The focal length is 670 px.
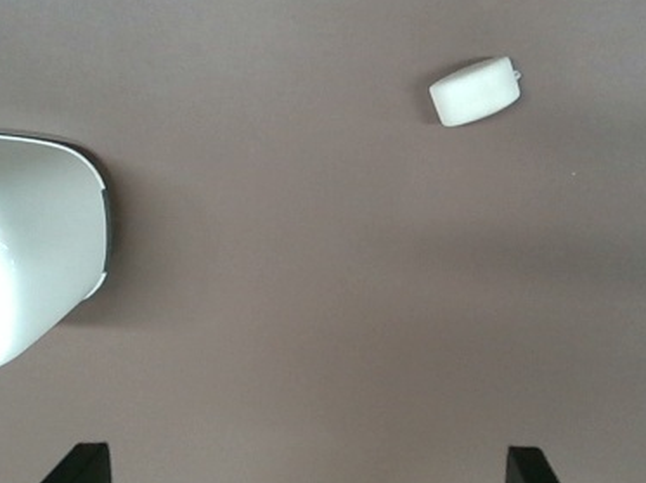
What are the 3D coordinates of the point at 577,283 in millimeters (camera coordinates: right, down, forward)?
(214, 35, 556)

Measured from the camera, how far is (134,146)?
0.544m

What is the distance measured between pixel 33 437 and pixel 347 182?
373mm

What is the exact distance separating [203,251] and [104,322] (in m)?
0.111

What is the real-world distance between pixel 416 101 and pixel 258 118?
12.5 centimetres

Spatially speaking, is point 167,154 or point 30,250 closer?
point 30,250

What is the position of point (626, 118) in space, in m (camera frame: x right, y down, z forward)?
(0.239, -0.097, 0.516)

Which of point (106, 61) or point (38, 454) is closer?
point (106, 61)

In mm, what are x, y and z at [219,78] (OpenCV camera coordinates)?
(-81, -127, 524)

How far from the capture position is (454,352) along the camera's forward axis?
0.579 meters

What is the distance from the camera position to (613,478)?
0.606 m

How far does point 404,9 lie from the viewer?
50.3 centimetres

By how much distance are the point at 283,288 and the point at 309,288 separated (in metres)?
0.022

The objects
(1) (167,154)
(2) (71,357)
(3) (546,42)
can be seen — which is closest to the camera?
(3) (546,42)

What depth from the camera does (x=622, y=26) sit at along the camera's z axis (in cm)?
49.7

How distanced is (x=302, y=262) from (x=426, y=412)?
0.177m

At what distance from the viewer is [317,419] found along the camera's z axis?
60.4cm

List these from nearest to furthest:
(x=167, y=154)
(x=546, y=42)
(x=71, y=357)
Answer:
(x=546, y=42) → (x=167, y=154) → (x=71, y=357)

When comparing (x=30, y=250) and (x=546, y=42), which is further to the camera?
(x=546, y=42)

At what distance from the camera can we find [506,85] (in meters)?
0.486

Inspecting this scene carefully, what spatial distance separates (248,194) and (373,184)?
102 mm

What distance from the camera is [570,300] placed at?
0.560 m

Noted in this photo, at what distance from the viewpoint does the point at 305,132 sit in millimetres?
533
